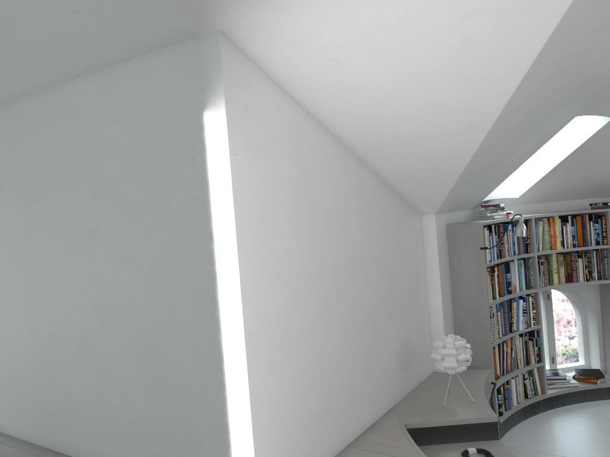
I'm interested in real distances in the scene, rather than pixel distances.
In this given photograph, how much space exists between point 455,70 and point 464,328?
9.89 ft

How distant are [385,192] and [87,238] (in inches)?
90.0

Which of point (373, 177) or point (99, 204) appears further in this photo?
point (373, 177)

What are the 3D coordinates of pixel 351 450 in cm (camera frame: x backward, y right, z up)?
(-352, 31, -158)

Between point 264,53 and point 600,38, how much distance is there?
1.88m

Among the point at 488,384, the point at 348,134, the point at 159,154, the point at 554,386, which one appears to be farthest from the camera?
the point at 554,386

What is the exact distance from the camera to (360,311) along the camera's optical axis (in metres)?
3.85

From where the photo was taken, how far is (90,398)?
11.8ft

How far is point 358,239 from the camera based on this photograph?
3.91 metres

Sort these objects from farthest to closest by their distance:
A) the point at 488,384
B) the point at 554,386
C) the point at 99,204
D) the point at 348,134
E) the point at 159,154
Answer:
1. the point at 554,386
2. the point at 488,384
3. the point at 348,134
4. the point at 99,204
5. the point at 159,154

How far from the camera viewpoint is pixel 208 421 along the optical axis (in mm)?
2980

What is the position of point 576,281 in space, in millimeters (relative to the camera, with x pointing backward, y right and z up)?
(-5722, 2940, -749)

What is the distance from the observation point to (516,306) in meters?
5.37

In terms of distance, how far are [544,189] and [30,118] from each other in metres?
4.97

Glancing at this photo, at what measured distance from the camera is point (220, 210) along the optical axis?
2.84 m

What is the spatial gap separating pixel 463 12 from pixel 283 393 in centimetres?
222

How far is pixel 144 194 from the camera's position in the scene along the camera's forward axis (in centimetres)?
318

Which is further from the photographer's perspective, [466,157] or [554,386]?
[554,386]

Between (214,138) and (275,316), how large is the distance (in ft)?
3.49

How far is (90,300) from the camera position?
139 inches

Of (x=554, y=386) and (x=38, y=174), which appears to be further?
(x=554, y=386)

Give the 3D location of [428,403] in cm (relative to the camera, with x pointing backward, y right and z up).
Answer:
(-422, 98, -152)

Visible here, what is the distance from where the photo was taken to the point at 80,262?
3584 millimetres
